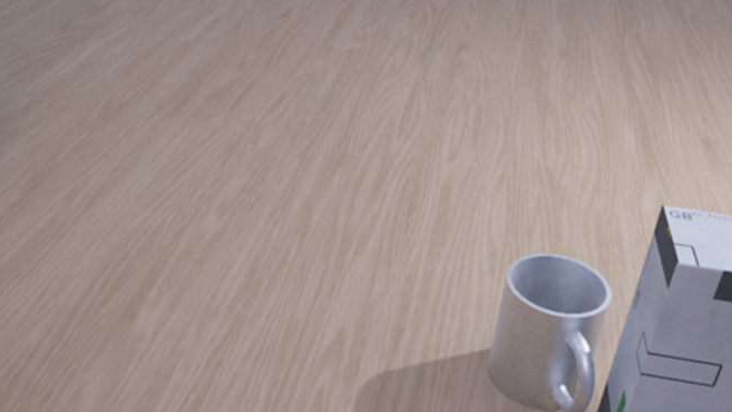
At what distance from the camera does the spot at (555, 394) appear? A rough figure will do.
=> The spot at (555, 394) appears at a camera distance of 56 cm.
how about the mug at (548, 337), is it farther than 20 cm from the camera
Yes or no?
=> Yes
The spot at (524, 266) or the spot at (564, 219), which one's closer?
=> Of the spot at (564, 219) and the spot at (524, 266), the shallower in depth is the spot at (524, 266).
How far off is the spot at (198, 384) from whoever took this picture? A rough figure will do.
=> The spot at (198, 384) appears at a camera distance of 57 cm.
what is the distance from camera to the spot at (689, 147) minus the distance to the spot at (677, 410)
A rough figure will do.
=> The depth of the spot at (689, 147) minus the depth of the spot at (677, 410) comes out to 46 cm.
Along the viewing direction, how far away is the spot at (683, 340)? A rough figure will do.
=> The range from the camera to the spot at (683, 340) is 46 cm.
